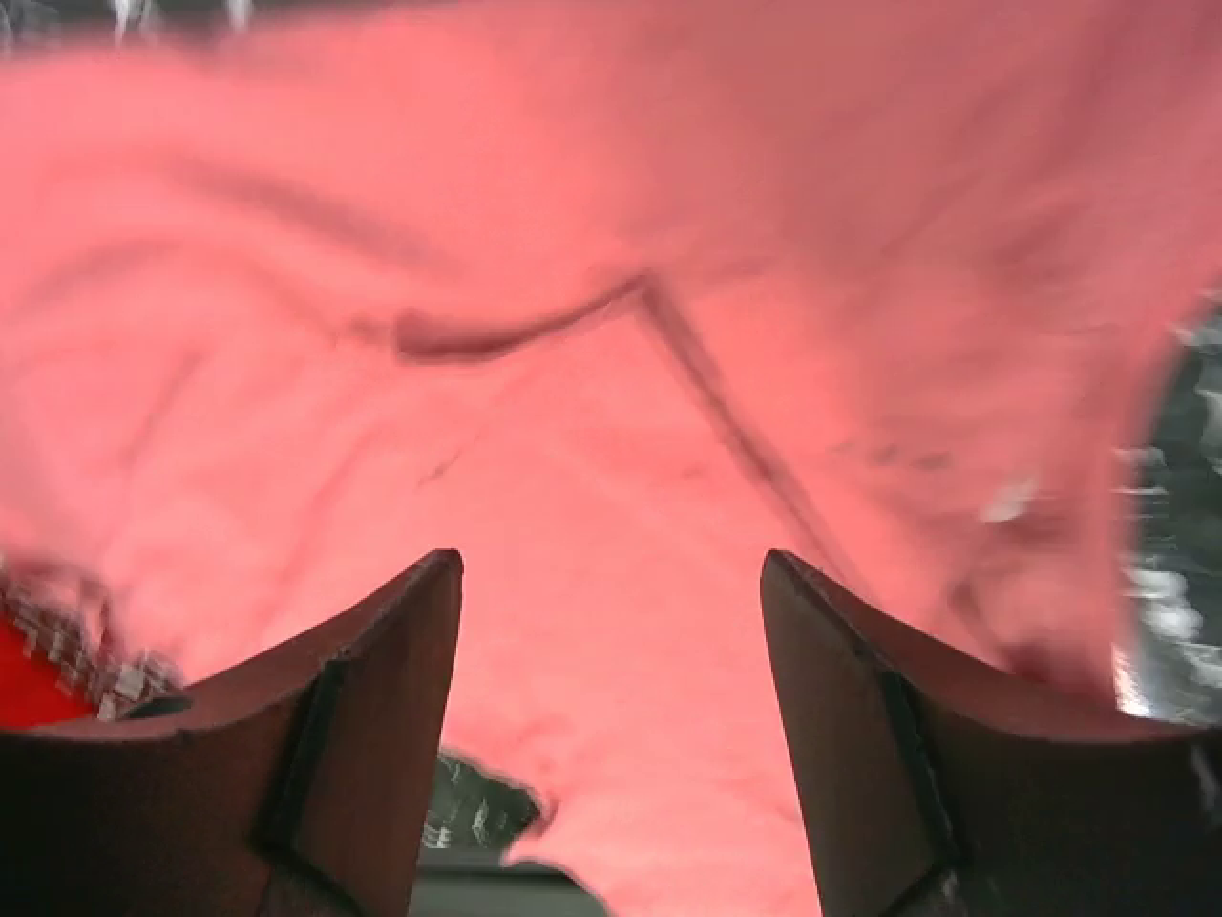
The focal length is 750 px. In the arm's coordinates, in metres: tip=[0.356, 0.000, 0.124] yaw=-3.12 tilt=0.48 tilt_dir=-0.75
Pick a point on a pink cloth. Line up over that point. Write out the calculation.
Pink cloth: pixel (930, 220)
Going straight down, the gripper lands at: (735, 357)
Gap right in the image ≈ 0.050 m
Gap up in the image ≈ 0.047 m
Image right, in the arm's axes = (cos(yaw), sin(yaw)) = (cos(-3.12), sin(-3.12)) = (-1.000, -0.022)
Image up, in the arm's axes = (-sin(yaw), cos(yaw)) = (0.022, -1.000)
Move = gap right × image right + gap up × image up = 0.050 × (-1.000, -0.022) + 0.047 × (0.022, -1.000) = (-0.049, -0.048) m
Target = tip + move = (0.356, 0.000) + (-0.049, -0.048) = (0.307, -0.048) m
Length of the move = √((-0.049)² + (-0.048)²) = 0.069 m
Lined up to begin with (within 0.02 m)? 0.069 ≥ 0.02, so no
